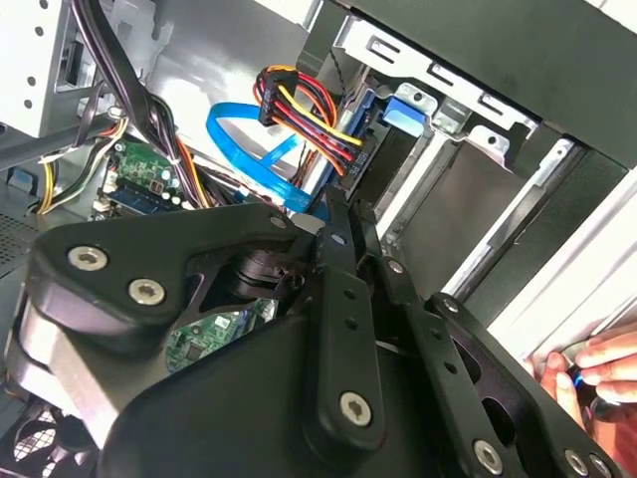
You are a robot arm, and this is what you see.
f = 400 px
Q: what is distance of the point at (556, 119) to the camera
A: roughly 0.143 m
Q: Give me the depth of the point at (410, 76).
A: roughly 0.144 m
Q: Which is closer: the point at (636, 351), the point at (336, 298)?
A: the point at (336, 298)
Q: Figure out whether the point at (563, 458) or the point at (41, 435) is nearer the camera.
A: the point at (563, 458)
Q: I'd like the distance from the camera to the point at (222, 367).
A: roughly 0.070 m
